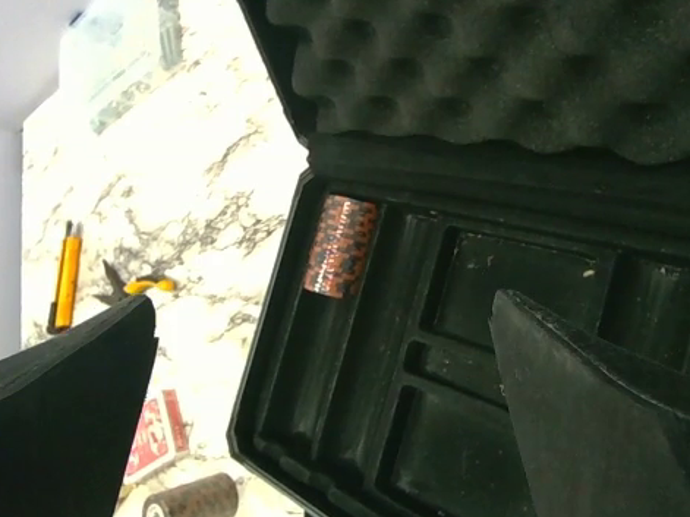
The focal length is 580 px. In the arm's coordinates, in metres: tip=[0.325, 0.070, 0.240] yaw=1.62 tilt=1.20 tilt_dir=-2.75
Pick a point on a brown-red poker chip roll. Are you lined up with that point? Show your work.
Brown-red poker chip roll: at (339, 251)
Spot straight below the gripper: (600, 324)
Error right in the image ≈ -0.148 m
Error up in the image ≈ 0.052 m
Image right, in the arm's axes = (cos(yaw), sin(yaw)) = (cos(1.62), sin(1.62)) = (-0.049, 0.999)
Image up, in the arm's axes = (-sin(yaw), cos(yaw)) = (-0.999, -0.049)
Move = error right × image right + error up × image up = -0.148 × (-0.049, 0.999) + 0.052 × (-0.999, -0.049) = (-0.045, -0.150) m
Goal = tip + move = (0.325, 0.070) + (-0.045, -0.150) = (0.280, -0.080) m
Distance to move = √((-0.045)² + (-0.150)²) = 0.157 m
Lined up (within 0.02 m)? 0.157 ≥ 0.02, so no
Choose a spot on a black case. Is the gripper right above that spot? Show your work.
Black case: at (372, 409)
Spot straight below the gripper: (600, 324)
Error right in the image ≈ -0.144 m
Error up in the image ≈ -0.051 m
Image right, in the arm's axes = (cos(yaw), sin(yaw)) = (cos(1.62), sin(1.62)) = (-0.049, 0.999)
Image up, in the arm's axes = (-sin(yaw), cos(yaw)) = (-0.999, -0.049)
Move = error right × image right + error up × image up = -0.144 × (-0.049, 0.999) + (-0.051) × (-0.999, -0.049) = (0.058, -0.141) m
Goal = tip + move = (0.325, 0.070) + (0.058, -0.141) = (0.383, -0.071) m
Distance to move = √(0.058² + (-0.141)²) = 0.152 m
Lined up (within 0.02 m)? 0.152 ≥ 0.02, so no
